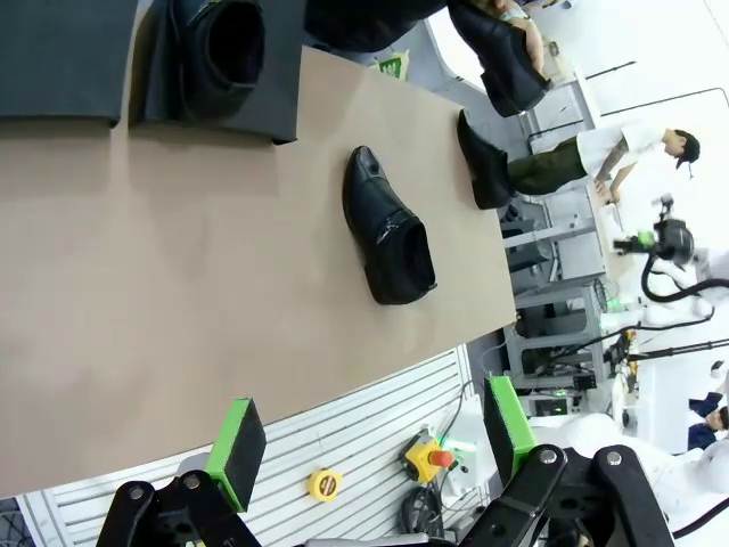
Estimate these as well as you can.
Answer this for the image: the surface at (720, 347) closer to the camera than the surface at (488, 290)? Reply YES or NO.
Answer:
NO
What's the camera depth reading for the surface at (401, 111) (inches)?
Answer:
32.5
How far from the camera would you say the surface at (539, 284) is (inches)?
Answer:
118.1
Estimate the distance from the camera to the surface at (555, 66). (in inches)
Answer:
140.1
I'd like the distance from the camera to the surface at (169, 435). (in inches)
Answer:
16.1
